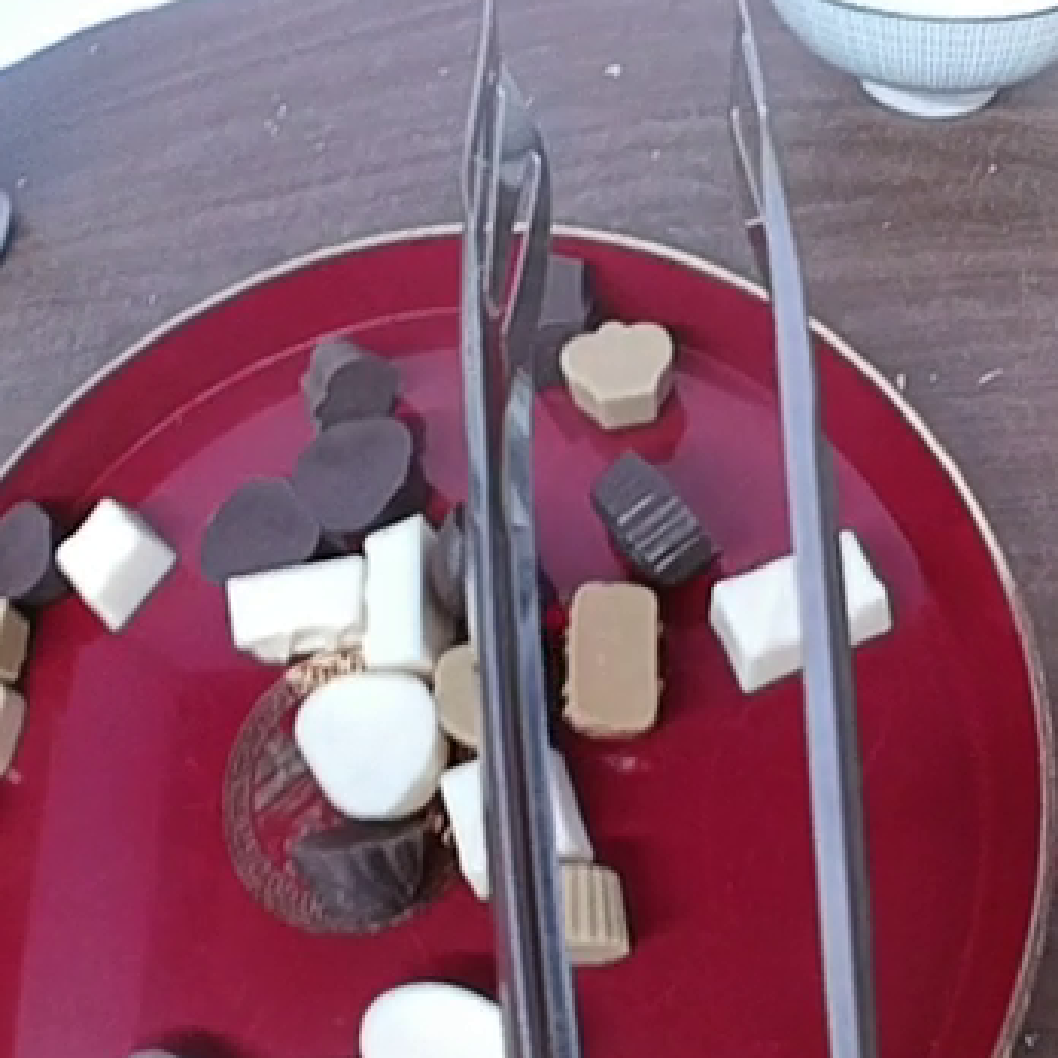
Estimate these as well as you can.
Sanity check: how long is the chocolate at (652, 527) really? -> 3.0 centimeters
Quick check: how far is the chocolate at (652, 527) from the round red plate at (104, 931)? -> 16.7 centimeters
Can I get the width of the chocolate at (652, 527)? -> 1.7 centimeters
